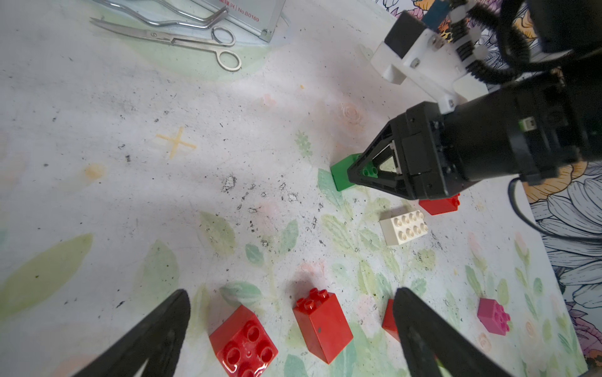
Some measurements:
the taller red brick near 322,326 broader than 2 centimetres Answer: Yes
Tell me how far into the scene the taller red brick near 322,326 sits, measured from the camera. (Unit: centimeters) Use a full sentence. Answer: The photo places the taller red brick near 322,326 at a depth of 17.8 centimetres.
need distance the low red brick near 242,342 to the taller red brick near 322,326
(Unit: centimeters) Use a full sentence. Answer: The distance separating the low red brick near 242,342 and the taller red brick near 322,326 is roughly 6.9 centimetres.
